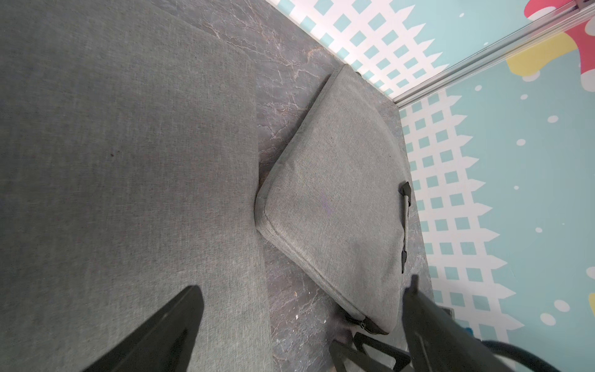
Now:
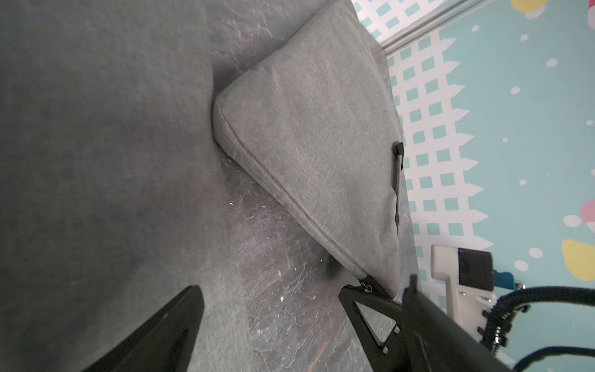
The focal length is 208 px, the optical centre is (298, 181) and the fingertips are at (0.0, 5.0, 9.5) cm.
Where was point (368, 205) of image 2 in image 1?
[374, 249]
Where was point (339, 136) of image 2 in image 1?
[348, 196]
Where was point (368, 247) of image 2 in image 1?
[369, 292]
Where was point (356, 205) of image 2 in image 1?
[362, 254]
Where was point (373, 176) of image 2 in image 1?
[381, 220]
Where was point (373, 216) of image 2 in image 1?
[378, 259]
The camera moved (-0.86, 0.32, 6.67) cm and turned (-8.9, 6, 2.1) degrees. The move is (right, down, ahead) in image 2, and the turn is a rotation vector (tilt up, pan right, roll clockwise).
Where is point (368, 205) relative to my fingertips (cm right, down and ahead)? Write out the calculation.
Match in image 1: (374, 249)
Lens distortion: small
With the camera's turn undone = (374, 249) rotated by (8.9, -6, -2.1) degrees = (350, 211)
Shift in x = 350 − 368 = -18 px
Pixels from centre = 350 − 298 = 52 px
Depth = (focal length × move right − pixels from centre × move ahead) ÷ shift = (208 × (-0.86) − 52 × 6.67) ÷ (-18) = (-178.88 − 346.84) ÷ (-18) = -525.72 ÷ (-18) = 29.2 cm
Right of the camera ≈ 9.8 cm
Down from the camera ≈ 3.1 cm
Offset = (right, down, depth) − fingertips = (9.8, 3.1, 29.2) − (0.0, 5.0, 9.5) = (9.8, -1.9, 19.7) cm
Between the fingers? no
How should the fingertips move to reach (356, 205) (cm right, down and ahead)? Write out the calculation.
Match in image 1: (362, 254)
Lens distortion: small
With the camera's turn undone = (362, 254) rotated by (8.9, -6, -2.1) degrees = (339, 216)
Shift in x = 339 − 356 = -17 px
Pixels from centre = 339 − 298 = 41 px
Depth = (focal length × move right − pixels from centre × move ahead) ÷ shift = (208 × (-0.86) − 41 × 6.67) ÷ (-17) = (-178.88 − 273.47) ÷ (-17) = -452.35 ÷ (-17) = 26.6 cm
Right of the camera ≈ 7.4 cm
Down from the camera ≈ 2.9 cm
Offset = (right, down, depth) − fingertips = (7.4, 2.9, 26.6) − (0.0, 5.0, 9.5) = (7.4, -2.1, 17.1) cm
Between the fingers? no
